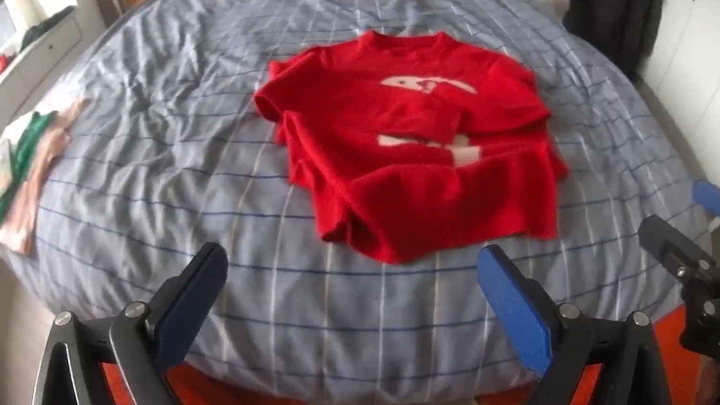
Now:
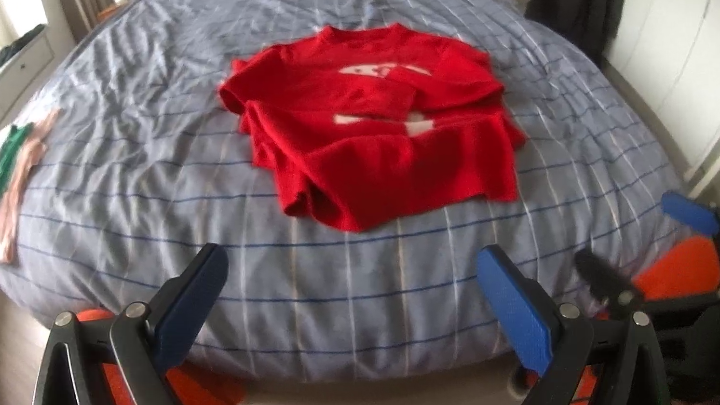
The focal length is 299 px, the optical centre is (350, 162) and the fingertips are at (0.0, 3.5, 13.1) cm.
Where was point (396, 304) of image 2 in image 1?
[425, 337]
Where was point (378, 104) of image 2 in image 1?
[423, 124]
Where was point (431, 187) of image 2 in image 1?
[473, 222]
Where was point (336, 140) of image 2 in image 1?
[380, 166]
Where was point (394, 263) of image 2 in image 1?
[429, 298]
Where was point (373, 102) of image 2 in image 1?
[417, 122]
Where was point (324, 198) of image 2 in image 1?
[364, 229]
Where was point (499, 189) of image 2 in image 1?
[540, 226]
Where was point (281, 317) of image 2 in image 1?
[308, 343]
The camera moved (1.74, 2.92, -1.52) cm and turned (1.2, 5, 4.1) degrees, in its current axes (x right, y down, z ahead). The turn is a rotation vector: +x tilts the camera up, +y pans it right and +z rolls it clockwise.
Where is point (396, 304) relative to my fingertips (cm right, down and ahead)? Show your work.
Match in image 1: (425, 337)
Lens distortion: too large to triangulate
Estimated depth: about 24.1 cm
Right of the camera: about 4.0 cm
Down from the camera: about 12.6 cm
Offset = (right, down, depth) - fingertips = (4.0, 12.6, 24.1) - (0.0, 3.5, 13.1) = (4.0, 9.1, 11.0) cm
If I closed now, would that point be between the fingertips? no
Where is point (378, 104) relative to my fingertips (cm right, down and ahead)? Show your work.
Match in image 1: (423, 124)
Lens distortion: small
Corrected for the turn = (423, 124) rotated by (-1.2, -5, -4.1) degrees = (393, 127)
Parallax in y = 127 - 104 = 23 px
Pixels from centre = 127 - 162 = -35 px
Depth = (focal length * move down - pixels from centre * move ahead) / parallax = (299 * 2.92 - (-35) * (-1.52)) / 23 = (873.08 - 53.2) / 23 = 819.88 / 23 = 35.6 cm
Right of the camera: about 3.4 cm
Down from the camera: about -7.1 cm
Offset = (right, down, depth) - fingertips = (3.4, -7.1, 35.6) - (0.0, 3.5, 13.1) = (3.4, -10.6, 22.5) cm
If I closed now, would that point be between the fingertips? no
